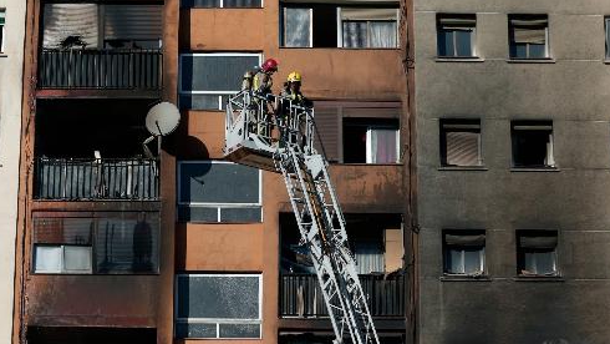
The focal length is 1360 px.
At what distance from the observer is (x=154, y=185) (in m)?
31.3

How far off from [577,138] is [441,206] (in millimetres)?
3593

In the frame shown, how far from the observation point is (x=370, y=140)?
3217cm

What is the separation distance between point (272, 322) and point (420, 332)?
10.8 feet

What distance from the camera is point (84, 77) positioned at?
3178 cm

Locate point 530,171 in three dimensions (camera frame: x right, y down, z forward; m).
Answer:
(5.17, -0.01, 31.78)

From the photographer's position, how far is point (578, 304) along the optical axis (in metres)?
31.2

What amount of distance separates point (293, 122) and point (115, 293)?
7.08 meters

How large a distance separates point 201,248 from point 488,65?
7974 mm

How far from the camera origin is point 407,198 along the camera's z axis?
103 ft

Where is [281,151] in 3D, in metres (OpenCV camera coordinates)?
(-0.44, -0.39, 25.86)

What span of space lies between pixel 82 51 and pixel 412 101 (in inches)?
307

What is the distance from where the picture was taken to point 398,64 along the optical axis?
32326mm

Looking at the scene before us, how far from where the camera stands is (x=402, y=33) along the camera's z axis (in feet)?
107

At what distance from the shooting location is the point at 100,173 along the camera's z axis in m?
31.4

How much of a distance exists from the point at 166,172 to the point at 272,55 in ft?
12.2

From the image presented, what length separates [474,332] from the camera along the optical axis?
30.8 metres

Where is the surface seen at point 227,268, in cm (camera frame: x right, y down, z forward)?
(-176, 219, 3094)
